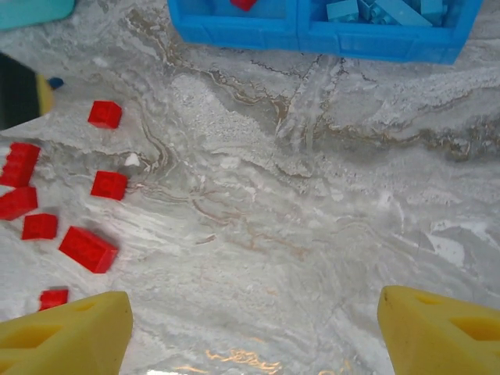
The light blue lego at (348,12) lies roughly 339 millimetres from the fingertips.
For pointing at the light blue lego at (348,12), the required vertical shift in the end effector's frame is up.
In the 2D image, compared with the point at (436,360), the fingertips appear higher.
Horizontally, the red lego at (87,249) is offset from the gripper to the left.
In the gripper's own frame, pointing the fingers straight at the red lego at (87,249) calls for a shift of 188 millimetres left and 141 millimetres down.
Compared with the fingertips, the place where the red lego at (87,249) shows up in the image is higher.
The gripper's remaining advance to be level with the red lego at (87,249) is 216 millimetres.
